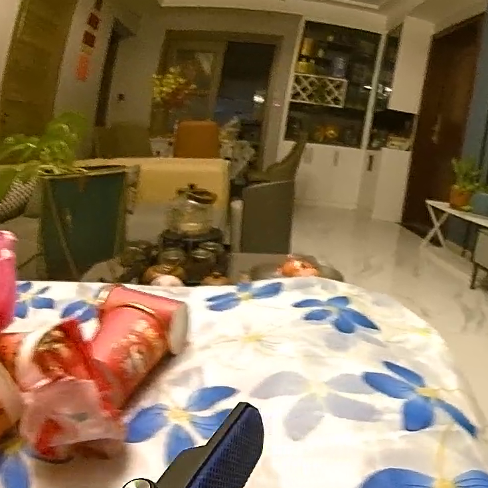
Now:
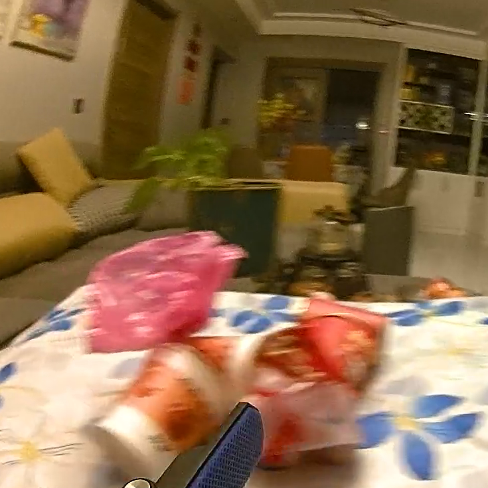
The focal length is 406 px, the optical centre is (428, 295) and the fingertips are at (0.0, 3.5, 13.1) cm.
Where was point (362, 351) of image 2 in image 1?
[145, 342]
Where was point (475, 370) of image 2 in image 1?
[262, 359]
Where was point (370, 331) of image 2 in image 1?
[159, 320]
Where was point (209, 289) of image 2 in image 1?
[0, 289]
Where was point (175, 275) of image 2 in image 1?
out of view
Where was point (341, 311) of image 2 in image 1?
[139, 299]
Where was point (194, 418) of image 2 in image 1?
out of view
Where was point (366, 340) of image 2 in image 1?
[152, 331]
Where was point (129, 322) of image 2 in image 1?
out of view
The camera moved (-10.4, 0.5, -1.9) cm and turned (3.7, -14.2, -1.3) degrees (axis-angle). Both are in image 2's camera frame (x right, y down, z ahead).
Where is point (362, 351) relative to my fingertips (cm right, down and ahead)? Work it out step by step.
Same point in image 1: (145, 342)
Lens distortion: too large to triangulate
Depth by eye ≈ 33.5 cm
Right of the camera ≈ -5.6 cm
Down from the camera ≈ 4.7 cm
Offset = (right, down, depth) - fingertips = (-5.6, 4.7, 33.5) - (0.0, 3.5, 13.1) = (-5.6, 1.2, 20.4) cm
Between the fingers? no
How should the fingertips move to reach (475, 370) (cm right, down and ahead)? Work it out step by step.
Same point in image 1: (262, 359)
Lens distortion: too large to triangulate
Depth by eye ≈ 36.9 cm
Right of the camera ≈ 4.4 cm
Down from the camera ≈ 7.0 cm
Offset = (right, down, depth) - fingertips = (4.4, 7.0, 36.9) - (0.0, 3.5, 13.1) = (4.4, 3.5, 23.8) cm
Between the fingers? no
